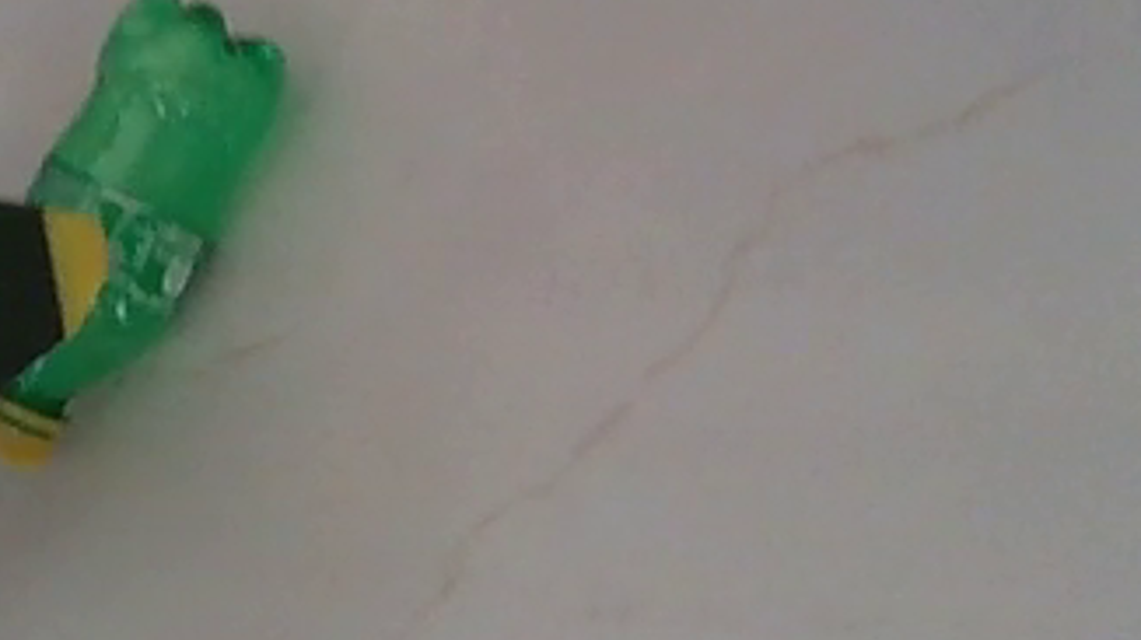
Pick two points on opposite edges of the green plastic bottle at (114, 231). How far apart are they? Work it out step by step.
Physical size ~ 15.4 cm
Opposite edges: (3, 451), (222, 21)
Size in the image = sqrt((222 - 3)**2 + (451 - 21)**2) = 483 px
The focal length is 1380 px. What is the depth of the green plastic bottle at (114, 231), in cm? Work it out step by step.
Distance = focal length * physical size / size in the image = 1380 * 15.4 / 483 = 44.0 cm
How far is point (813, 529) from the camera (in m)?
0.32
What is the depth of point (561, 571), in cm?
35.1
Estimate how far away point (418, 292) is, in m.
0.41
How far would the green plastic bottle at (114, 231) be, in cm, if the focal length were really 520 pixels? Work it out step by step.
Distance = focal length * physical size / size in the image = 520 * 15.4 / 483 = 16.6 cm
